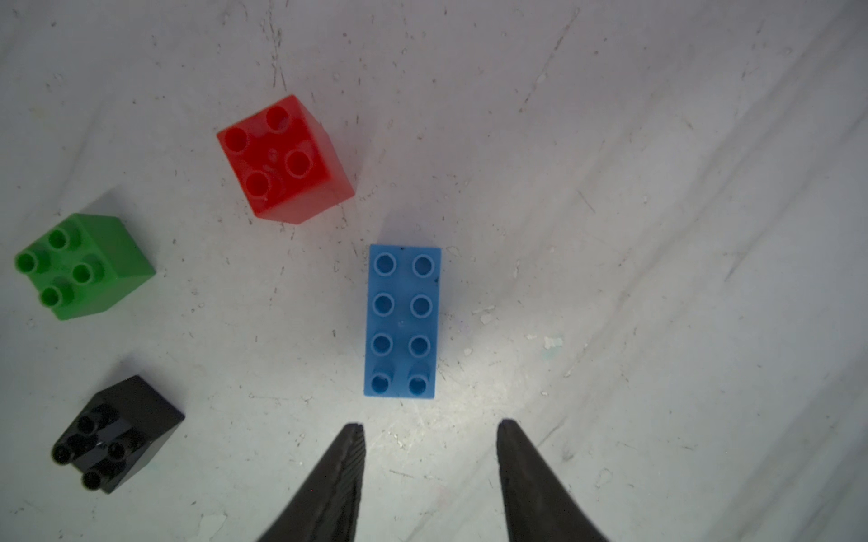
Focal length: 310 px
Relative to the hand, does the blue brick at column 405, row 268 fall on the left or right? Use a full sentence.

To reach the blue brick at column 405, row 268, the hand has to go left.

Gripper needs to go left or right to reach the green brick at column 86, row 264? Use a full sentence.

To line up with the green brick at column 86, row 264, the gripper must shift left.

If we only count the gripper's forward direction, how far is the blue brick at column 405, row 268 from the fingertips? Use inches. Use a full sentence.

The forward distance from the fingertips along the gripper's axis to the blue brick at column 405, row 268 is 2.3 in.

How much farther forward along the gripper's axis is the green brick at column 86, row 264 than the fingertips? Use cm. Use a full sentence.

Counting only the direction the gripper points, the green brick at column 86, row 264 is ahead of the jaw tips by 5.2 cm.

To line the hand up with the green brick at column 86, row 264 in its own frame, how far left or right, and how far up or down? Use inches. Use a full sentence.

The in-plane displacement from the gripper axis to the green brick at column 86, row 264 amounts to 5.8 in to the left and 1.2 in up.

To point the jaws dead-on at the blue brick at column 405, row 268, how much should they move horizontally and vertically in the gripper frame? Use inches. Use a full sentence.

To line the gripper up with the blue brick at column 405, row 268 in its own frame, it should move 0.4 in to the left and 1.0 in up.

